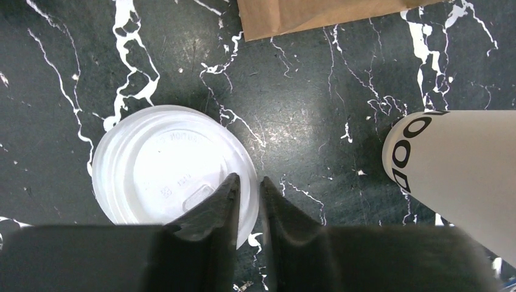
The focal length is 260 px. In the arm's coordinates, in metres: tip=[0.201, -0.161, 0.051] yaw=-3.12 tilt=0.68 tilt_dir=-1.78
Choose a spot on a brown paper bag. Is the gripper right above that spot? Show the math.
Brown paper bag: at (273, 17)
Going straight down, the gripper lands at: (243, 169)
Error right in the image ≈ 0.007 m
Error up in the image ≈ 0.081 m
Image right, in the arm's axes = (cos(yaw), sin(yaw)) = (cos(-3.12), sin(-3.12)) = (-1.000, -0.022)
Image up, in the arm's axes = (-sin(yaw), cos(yaw)) = (0.022, -1.000)
Move = error right · image right + error up · image up = 0.007 · (-1.000, -0.022) + 0.081 · (0.022, -1.000) = (-0.005, -0.081) m
New position = tip + move = (0.201, -0.161) + (-0.005, -0.081) = (0.196, -0.242) m
Distance to move = √((-0.005)² + (-0.081)²) = 0.081 m
Lined up (within 0.02 m)? 0.081 ≥ 0.02, so no
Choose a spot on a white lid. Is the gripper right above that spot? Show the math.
White lid: at (169, 153)
Going straight down, the gripper lands at: (243, 169)
Error right in the image ≈ -0.045 m
Error up in the image ≈ 0.014 m
Image right, in the arm's axes = (cos(yaw), sin(yaw)) = (cos(-3.12), sin(-3.12)) = (-1.000, -0.022)
Image up, in the arm's axes = (-sin(yaw), cos(yaw)) = (0.022, -1.000)
Move = error right · image right + error up · image up = -0.045 · (-1.000, -0.022) + 0.014 · (0.022, -1.000) = (0.045, -0.013) m
New position = tip + move = (0.201, -0.161) + (0.045, -0.013) = (0.246, -0.174) m
Distance to move = √(0.045² + (-0.013)²) = 0.047 m
Lined up (within 0.02 m)? 0.047 ≥ 0.02, so no
